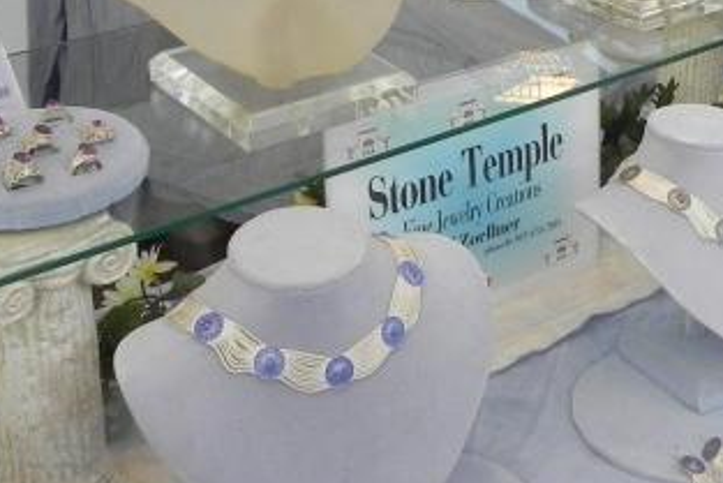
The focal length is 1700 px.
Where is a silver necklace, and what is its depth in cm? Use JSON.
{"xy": [301, 361], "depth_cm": 90.2}
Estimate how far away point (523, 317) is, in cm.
123.9
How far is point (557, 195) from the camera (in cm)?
124.6
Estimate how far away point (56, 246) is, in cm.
91.7
